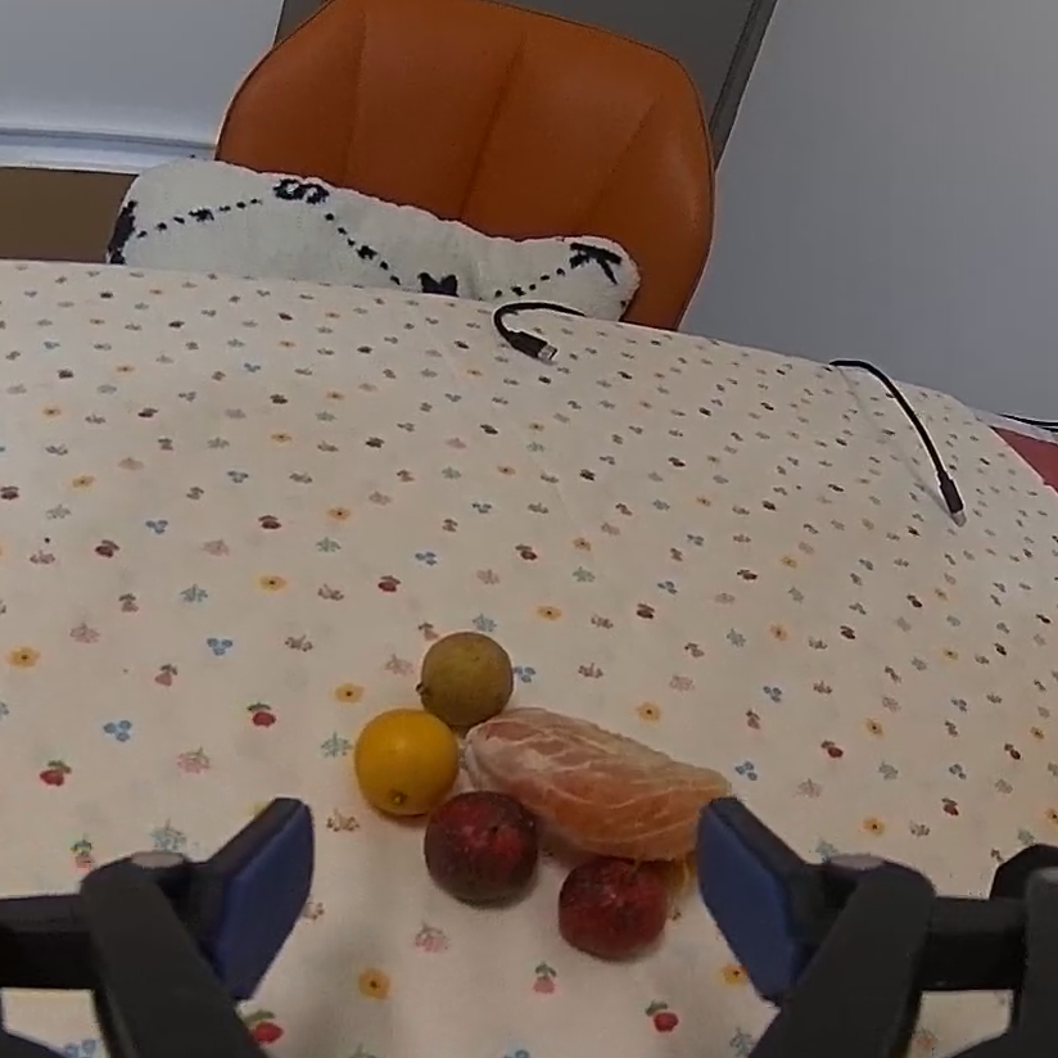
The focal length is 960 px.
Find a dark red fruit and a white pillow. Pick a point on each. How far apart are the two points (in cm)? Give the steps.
Dark red fruit: at (479, 848), depth ~ 20.6 cm
White pillow: at (367, 242), depth ~ 79.9 cm
Offset across the image ~ 38.4 cm
Depth offset = 79.9 - 20.6 = 59.3 cm
Distance = sqrt(offset across the image**2 + depth offset**2) = sqrt(38.4**2 + 59.3**2) = 70.6 cm
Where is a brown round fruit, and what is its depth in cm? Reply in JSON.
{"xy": [465, 677], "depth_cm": 24.4}
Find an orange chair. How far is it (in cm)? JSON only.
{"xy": [483, 117], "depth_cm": 86.9}
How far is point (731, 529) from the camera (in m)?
0.392
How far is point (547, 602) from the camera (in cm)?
31.6
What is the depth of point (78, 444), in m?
0.311
